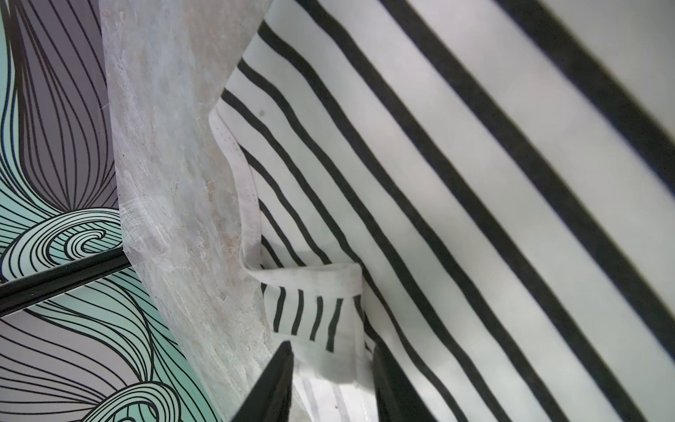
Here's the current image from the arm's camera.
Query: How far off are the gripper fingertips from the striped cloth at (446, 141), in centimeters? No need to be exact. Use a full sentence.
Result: The straight-line distance between the gripper tips and the striped cloth is 8 cm.
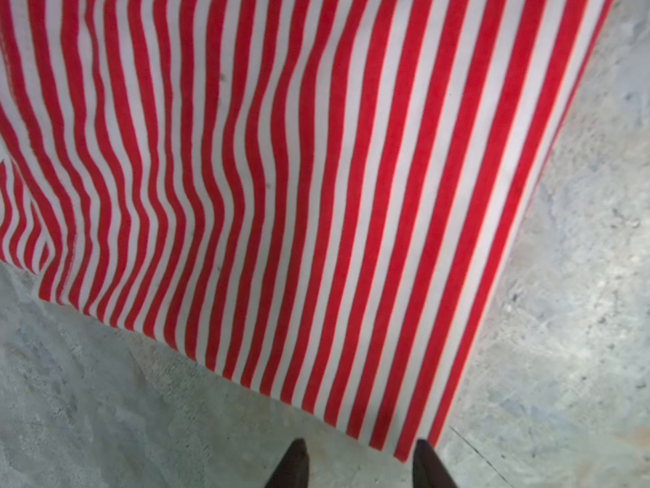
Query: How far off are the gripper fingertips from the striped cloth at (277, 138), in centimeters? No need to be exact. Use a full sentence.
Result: The straight-line distance between the gripper tips and the striped cloth at (277, 138) is 10 cm.
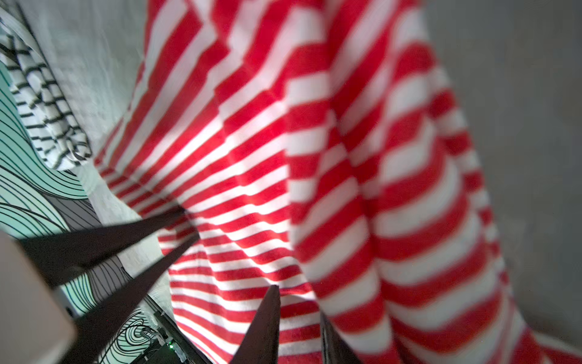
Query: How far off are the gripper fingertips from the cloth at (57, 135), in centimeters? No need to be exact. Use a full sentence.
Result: The straight-line distance between the gripper tips and the cloth at (57, 135) is 37 cm.
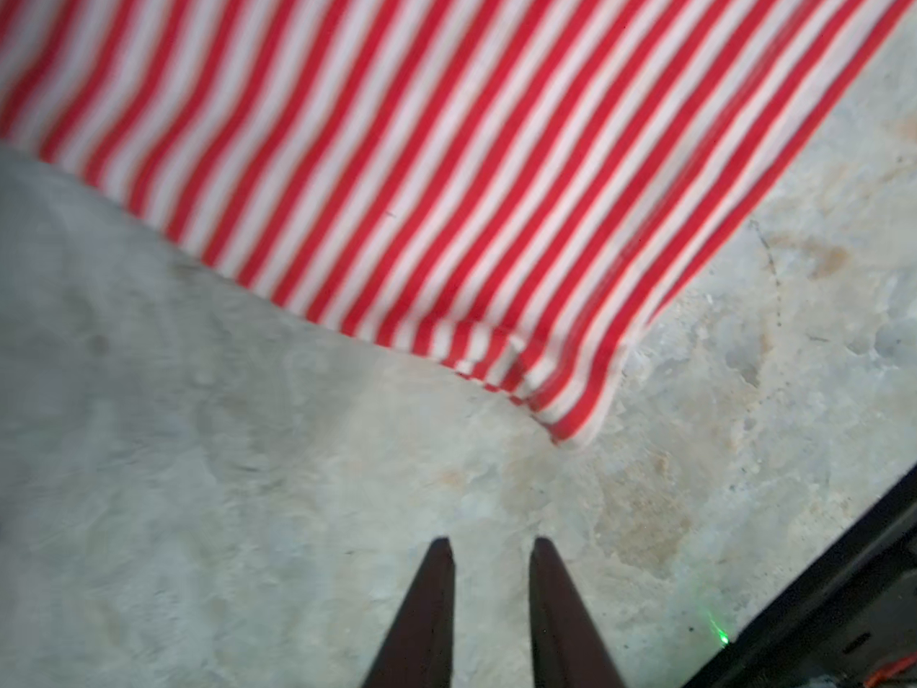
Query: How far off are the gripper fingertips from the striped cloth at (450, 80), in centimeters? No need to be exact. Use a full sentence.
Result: The straight-line distance between the gripper tips and the striped cloth at (450, 80) is 10 cm.
